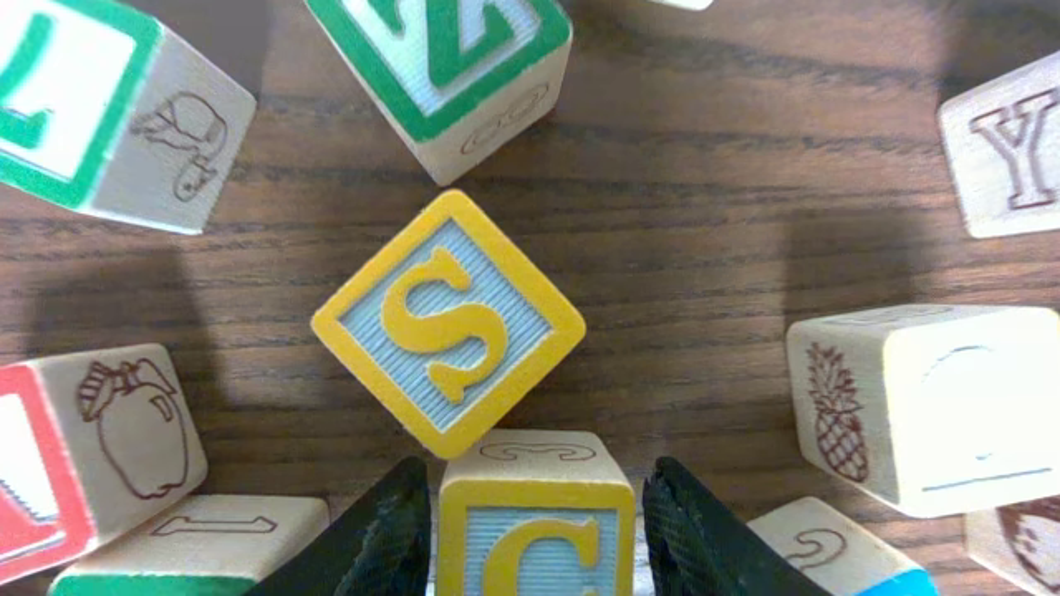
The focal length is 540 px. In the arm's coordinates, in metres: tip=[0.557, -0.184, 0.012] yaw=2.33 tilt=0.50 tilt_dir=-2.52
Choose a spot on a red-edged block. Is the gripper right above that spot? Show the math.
Red-edged block: pixel (105, 457)
Spot straight below the gripper: (528, 488)
Gap right in the image ≈ -0.065 m
Gap up in the image ≈ 0.008 m
Image right, in the arm's axes = (cos(yaw), sin(yaw)) = (cos(2.33), sin(2.33)) = (-0.688, 0.725)
Image up, in the arm's axes = (-sin(yaw), cos(yaw)) = (-0.725, -0.688)
Move = gap right × image right + gap up × image up = -0.065 × (-0.688, 0.725) + 0.008 × (-0.725, -0.688) = (0.039, -0.053) m
New position = tip + move = (0.557, -0.184) + (0.039, -0.053) = (0.596, -0.237) m
Distance to move = √(0.039² + (-0.053)²) = 0.066 m
Lined up (within 0.02 m)? 0.066 ≥ 0.02, so no
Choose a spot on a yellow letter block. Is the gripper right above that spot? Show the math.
Yellow letter block: pixel (451, 325)
Spot straight below the gripper: (528, 488)
Gap right in the image ≈ -0.014 m
Gap up in the image ≈ 0.029 m
Image right, in the arm's axes = (cos(yaw), sin(yaw)) = (cos(2.33), sin(2.33)) = (-0.688, 0.725)
Image up, in the arm's axes = (-sin(yaw), cos(yaw)) = (-0.725, -0.688)
Move = gap right × image right + gap up × image up = -0.014 × (-0.688, 0.725) + 0.029 × (-0.725, -0.688) = (-0.011, -0.030) m
New position = tip + move = (0.557, -0.184) + (-0.011, -0.030) = (0.546, -0.214) m
Distance to move = √((-0.011)² + (-0.030)²) = 0.032 m
Lined up (within 0.02 m)? 0.032 ≥ 0.02, so no
